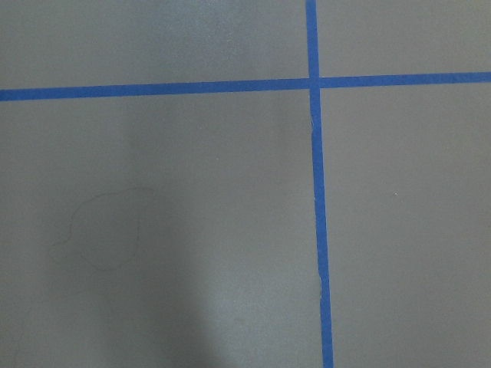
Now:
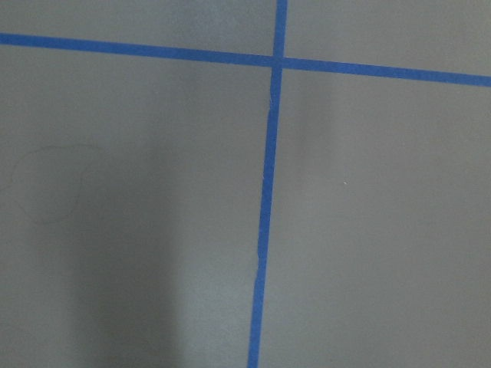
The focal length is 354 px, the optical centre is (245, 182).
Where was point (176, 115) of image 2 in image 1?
[222, 148]
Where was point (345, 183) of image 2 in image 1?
[395, 193]
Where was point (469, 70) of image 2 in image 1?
out of view
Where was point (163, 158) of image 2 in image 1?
[215, 192]
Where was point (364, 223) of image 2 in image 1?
[418, 230]
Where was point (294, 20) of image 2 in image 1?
[326, 40]
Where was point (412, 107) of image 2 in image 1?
[450, 110]
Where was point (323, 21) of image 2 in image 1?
[354, 37]
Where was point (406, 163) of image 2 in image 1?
[452, 166]
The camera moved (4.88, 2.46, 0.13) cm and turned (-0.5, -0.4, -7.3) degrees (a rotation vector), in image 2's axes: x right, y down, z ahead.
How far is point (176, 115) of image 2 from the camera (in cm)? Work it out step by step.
Same point in image 1: (222, 148)
Lens distortion: small
Without the rotation = (222, 148) rotated by (0.5, 0.4, 7.3) degrees = (229, 142)
Disparity in x = 229 - 176 = 53 px
Pixels from centre = 229 - 245 = -16 px
Depth = (focal length * move right - pixels from centre * move ahead) / disparity = (354 * 4.88 - (-16) * 0.13) / 53 = (1727.52 - (-2.08)) / 53 = 1729.6 / 53 = 32.6 cm
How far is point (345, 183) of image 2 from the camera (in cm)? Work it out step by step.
Same point in image 1: (395, 193)
Lens distortion: small
Without the rotation = (395, 193) rotated by (0.5, 0.4, 7.3) degrees = (395, 209)
Disparity in x = 395 - 345 = 50 px
Pixels from centre = 395 - 245 = 150 px
Depth = (focal length * move right - pixels from centre * move ahead) / disparity = (354 * 4.88 - 150 * 0.13) / 50 = (1727.52 - 19.5) / 50 = 1708.02 / 50 = 34.2 cm
